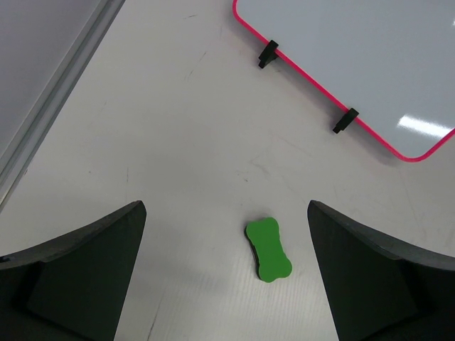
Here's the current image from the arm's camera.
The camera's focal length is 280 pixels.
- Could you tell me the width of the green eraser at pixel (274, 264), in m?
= 0.033
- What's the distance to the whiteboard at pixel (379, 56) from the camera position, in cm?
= 36.4
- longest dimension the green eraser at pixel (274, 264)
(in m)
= 0.068
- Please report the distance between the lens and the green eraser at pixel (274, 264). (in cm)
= 32.5
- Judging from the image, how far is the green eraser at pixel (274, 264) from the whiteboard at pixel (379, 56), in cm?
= 30.2
